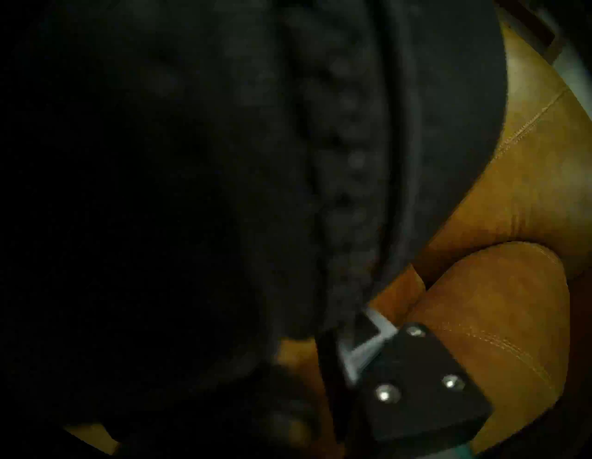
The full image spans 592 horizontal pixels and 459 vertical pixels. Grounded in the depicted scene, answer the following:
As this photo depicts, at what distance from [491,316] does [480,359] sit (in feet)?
0.209

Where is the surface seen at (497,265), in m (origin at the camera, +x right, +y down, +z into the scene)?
(0.288, 0.058, 0.274)

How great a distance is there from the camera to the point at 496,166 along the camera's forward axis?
31.1cm

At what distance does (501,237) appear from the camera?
333 millimetres

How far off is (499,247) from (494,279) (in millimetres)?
122

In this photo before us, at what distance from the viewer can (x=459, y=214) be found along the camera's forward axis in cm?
35.3

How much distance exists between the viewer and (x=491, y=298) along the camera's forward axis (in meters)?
0.213

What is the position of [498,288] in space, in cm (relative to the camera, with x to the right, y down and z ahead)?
(24.4, 7.5, 22.5)

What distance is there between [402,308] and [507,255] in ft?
0.625

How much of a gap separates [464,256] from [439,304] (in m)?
0.185

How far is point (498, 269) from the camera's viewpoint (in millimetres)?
263

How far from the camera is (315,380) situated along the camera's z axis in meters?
0.189

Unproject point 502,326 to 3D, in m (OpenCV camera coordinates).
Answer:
(0.196, 0.096, 0.170)

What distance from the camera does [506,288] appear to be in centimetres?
22.1

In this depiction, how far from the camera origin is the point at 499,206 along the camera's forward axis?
32.0 centimetres

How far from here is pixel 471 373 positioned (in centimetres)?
13.7
